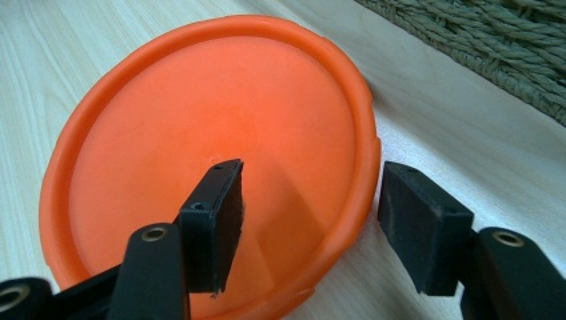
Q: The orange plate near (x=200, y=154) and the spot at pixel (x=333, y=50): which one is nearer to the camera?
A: The spot at pixel (x=333, y=50) is closest.
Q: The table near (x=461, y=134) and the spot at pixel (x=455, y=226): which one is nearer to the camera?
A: The spot at pixel (x=455, y=226) is closest.
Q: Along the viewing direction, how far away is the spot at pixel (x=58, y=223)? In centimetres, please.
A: It's about 13 centimetres away.
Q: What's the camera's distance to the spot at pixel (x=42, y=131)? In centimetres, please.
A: The depth is 18 centimetres.
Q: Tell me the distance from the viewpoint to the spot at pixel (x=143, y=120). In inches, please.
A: It's roughly 6 inches from the lens.
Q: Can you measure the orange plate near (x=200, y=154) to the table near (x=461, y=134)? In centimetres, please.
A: ~11 centimetres
